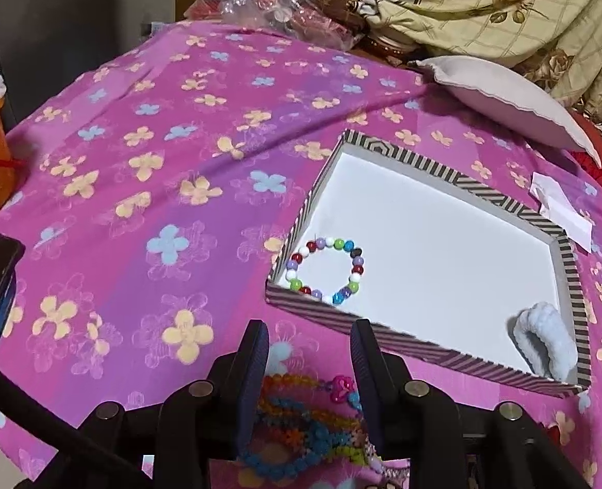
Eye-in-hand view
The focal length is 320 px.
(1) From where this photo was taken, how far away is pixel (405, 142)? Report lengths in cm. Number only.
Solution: 43.0
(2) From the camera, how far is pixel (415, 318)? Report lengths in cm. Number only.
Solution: 25.9
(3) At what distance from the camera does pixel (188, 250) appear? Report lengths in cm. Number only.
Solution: 27.0
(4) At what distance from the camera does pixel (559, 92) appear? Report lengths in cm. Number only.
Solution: 71.0
